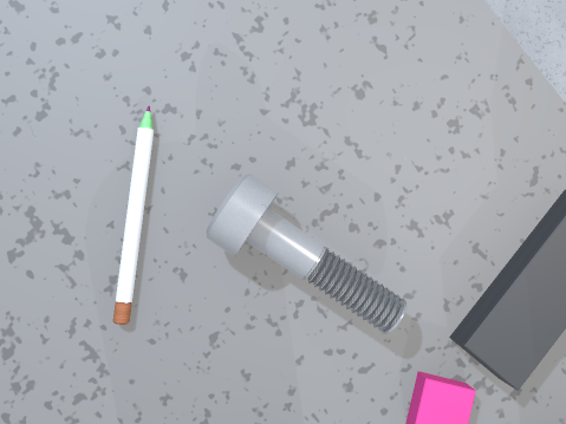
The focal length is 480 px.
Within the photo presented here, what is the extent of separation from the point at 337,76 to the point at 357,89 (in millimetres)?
13

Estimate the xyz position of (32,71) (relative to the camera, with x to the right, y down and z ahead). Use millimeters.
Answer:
(-129, -73, 252)

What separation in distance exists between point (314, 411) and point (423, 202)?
0.406 feet

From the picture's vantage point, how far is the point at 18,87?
0.251 metres

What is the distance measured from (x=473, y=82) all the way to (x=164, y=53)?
16.6cm

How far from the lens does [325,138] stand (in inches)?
10.05

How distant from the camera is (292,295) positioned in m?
0.251

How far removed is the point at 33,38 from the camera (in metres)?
0.252

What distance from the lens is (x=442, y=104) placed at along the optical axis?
0.258 m

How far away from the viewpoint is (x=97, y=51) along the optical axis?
0.831 ft

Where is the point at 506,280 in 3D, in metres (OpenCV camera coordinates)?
(0.114, 0.035, 0.243)

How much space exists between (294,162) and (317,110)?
0.030m

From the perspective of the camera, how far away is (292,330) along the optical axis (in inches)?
9.87

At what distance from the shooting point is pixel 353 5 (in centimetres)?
25.9
